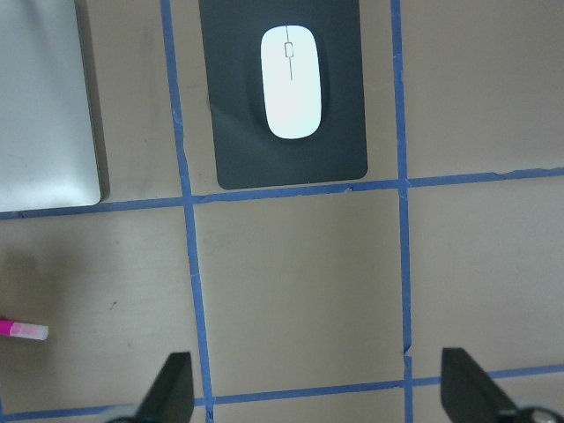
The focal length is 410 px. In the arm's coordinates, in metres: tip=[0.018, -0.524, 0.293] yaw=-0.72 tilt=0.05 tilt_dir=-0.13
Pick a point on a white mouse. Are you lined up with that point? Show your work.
White mouse: pixel (288, 48)
Going straight down, the gripper lands at: (287, 244)
Gap right in the picture ≈ 0.004 m
Gap up in the picture ≈ 0.200 m
Picture right, in the arm's axes = (cos(yaw), sin(yaw)) = (cos(-0.72), sin(-0.72)) = (0.752, -0.659)
Picture up, in the arm's axes = (-sin(yaw), cos(yaw)) = (0.659, 0.752)
Move = gap right × picture right + gap up × picture up = 0.004 × (0.752, -0.659) + 0.200 × (0.659, 0.752) = (0.135, 0.148) m
Goal = tip + move = (0.018, -0.524) + (0.135, 0.148) = (0.153, -0.376) m
Distance to move = √(0.135² + 0.148²) = 0.200 m
Lined up (within 0.02 m)? 0.200 ≥ 0.02, so no
